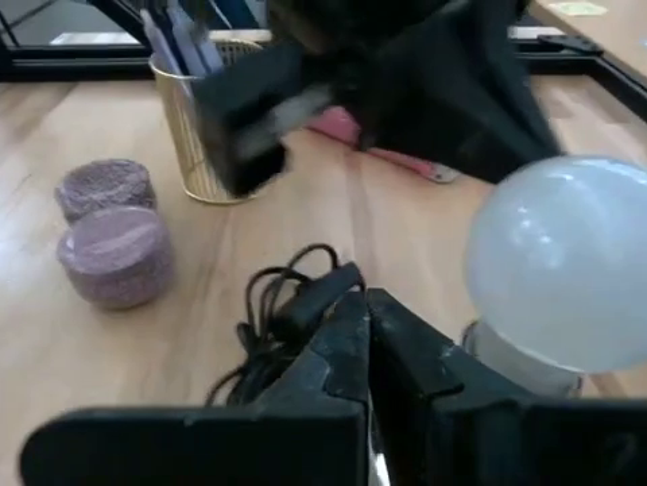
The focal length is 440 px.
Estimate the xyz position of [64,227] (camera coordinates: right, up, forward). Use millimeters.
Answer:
(-189, 11, 319)

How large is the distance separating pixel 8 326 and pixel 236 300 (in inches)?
5.17

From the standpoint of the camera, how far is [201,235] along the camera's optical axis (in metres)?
0.31

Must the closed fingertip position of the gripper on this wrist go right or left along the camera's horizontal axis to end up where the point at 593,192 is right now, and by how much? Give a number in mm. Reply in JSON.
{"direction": "right", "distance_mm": 51}

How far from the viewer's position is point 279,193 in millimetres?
352

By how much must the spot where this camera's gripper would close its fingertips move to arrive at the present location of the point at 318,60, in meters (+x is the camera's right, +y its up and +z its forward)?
(-0.012, 0.085, 0.051)

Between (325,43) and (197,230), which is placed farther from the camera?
(197,230)

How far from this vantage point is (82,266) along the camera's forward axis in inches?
9.34

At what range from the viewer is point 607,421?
0.04 metres

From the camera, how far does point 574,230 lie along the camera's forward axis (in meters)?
0.10

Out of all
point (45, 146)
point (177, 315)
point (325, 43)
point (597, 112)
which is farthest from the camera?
point (597, 112)

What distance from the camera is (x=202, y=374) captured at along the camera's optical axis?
23.0 centimetres

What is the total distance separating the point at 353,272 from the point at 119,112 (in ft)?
1.12

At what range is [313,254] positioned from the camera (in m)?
0.30

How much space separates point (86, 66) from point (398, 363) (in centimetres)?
58.0

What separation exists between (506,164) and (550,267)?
0.230 ft

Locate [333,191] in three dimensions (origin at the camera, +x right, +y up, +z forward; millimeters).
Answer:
(8, 42, 354)

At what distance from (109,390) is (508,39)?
0.24 m

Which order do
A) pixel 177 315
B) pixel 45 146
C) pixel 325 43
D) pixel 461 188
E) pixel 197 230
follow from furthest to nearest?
pixel 45 146
pixel 461 188
pixel 197 230
pixel 177 315
pixel 325 43

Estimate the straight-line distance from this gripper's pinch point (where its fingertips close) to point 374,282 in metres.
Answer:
0.17

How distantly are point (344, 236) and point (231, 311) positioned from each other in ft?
0.32

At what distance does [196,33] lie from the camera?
12.06 inches

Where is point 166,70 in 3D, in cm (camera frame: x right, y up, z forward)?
(-10.9, 11.9, 30.5)

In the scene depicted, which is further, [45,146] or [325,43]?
[45,146]

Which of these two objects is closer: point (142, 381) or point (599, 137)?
point (142, 381)

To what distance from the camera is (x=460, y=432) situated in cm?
5.0

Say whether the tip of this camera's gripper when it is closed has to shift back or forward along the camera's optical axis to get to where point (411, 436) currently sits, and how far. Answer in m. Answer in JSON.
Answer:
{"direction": "back", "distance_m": 0.042}
